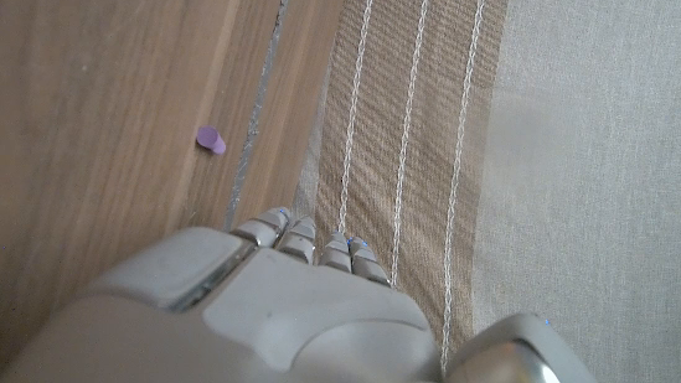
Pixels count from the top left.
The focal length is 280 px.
Q: Estimate how far from the lens the earplug seen at 210,140 is.
(1) 38.8 cm
(2) 20.6 cm
(3) 11.0 cm
(4) 5.9 cm
A: 2
Q: how far away is the surface at 427,67 from the camera in this shot
(1) 259.3 cm
(2) 24.8 cm
(3) 54.3 cm
(4) 118.6 cm
A: 3
Q: Is the gap between the camera and the surface at 586,11 smaller than 21 cm?
(1) Yes
(2) No
A: 2
Q: What is the distance between the earplug seen at 210,140 and the surface at 571,304, measured point to point?
(1) 104.6 cm
(2) 62.3 cm
A: 2
Q: The surface at 175,101 is how far from the surface at 427,67?
(1) 49.2 cm
(2) 24.8 cm
A: 1
Q: Depth-wise, how much farther is the surface at 453,177 than the surface at 175,101?
(1) 77.1 cm
(2) 35.5 cm
A: 2
Q: Estimate depth: the surface at 643,148.
(1) 32.6 cm
(2) 46.7 cm
A: 2
